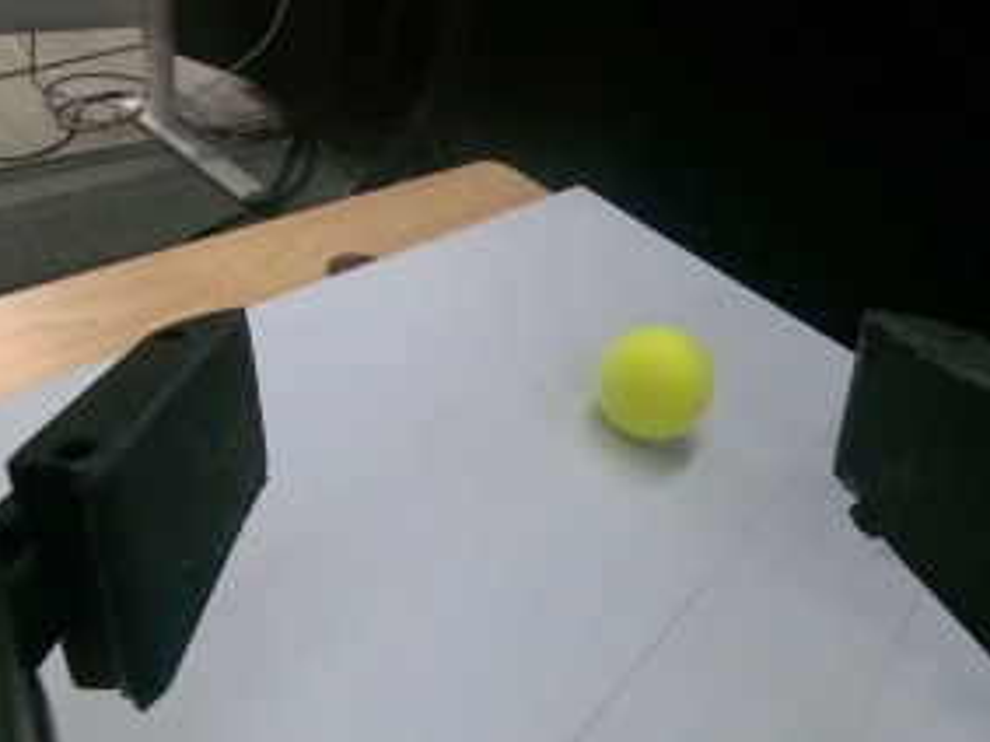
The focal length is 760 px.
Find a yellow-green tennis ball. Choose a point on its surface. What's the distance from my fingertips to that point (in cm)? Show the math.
Where the fingertips would meet: pixel (536, 387), depth: about 10.8 cm
Yellow-green tennis ball: pixel (655, 386), depth: about 41.8 cm
Forward = object depth - fingertip depth = 41.8 - 10.8 = 31.0 cm
Right of the fingertips: about 7.9 cm
Down from the fingertips: about -1.4 cm
Straight-line distance = sqrt(forward^2 + right^2 + down^2) = sqrt(31.0^2 + 7.9^2 + (-1.4)^2) = 32.0 cm
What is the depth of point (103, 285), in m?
0.473
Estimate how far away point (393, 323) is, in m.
0.484
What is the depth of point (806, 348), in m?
0.597
